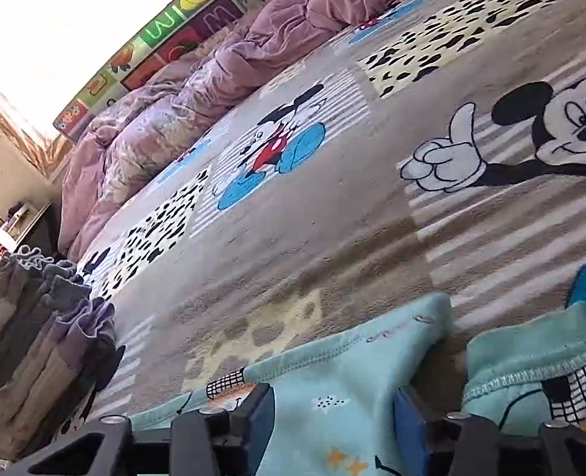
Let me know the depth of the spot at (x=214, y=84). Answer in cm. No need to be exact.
123 centimeters.

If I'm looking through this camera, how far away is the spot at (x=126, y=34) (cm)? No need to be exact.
154 centimeters.

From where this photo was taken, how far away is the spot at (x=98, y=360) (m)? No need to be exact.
0.49 meters.

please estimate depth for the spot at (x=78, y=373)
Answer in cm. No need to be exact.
48 centimeters.

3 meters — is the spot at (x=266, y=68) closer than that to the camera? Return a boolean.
True

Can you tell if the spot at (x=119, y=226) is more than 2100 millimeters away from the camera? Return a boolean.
False

